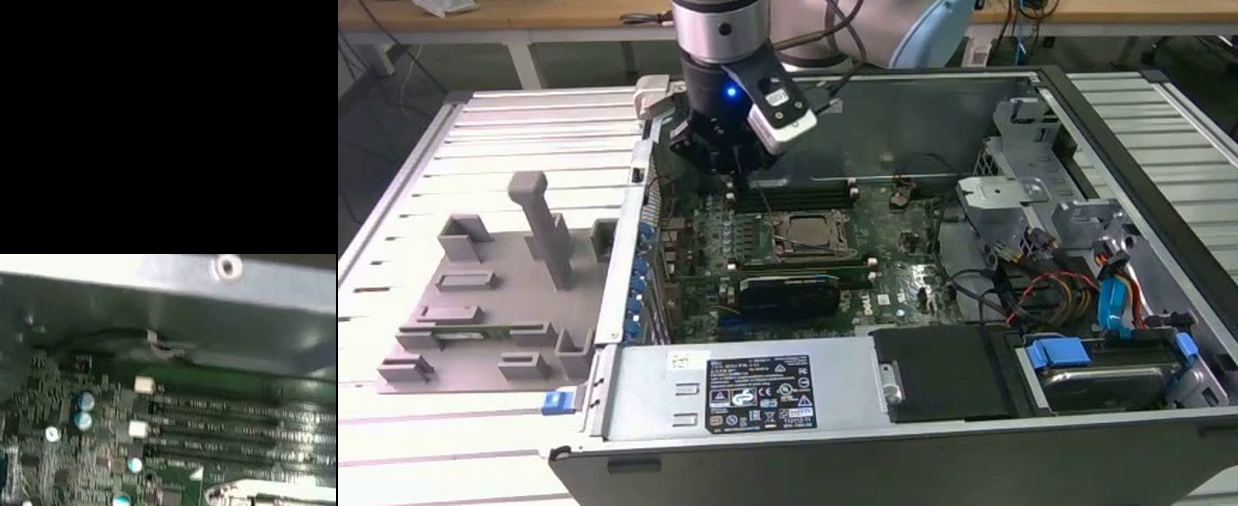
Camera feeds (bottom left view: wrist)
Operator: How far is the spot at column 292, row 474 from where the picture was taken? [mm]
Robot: 222 mm
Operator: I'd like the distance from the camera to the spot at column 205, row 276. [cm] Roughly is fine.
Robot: 7 cm
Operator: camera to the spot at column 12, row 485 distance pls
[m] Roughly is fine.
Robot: 0.21 m
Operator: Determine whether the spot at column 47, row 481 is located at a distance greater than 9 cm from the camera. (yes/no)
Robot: Yes
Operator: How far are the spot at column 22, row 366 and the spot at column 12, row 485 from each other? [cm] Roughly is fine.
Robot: 8 cm
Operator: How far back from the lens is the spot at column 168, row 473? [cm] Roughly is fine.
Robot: 22 cm
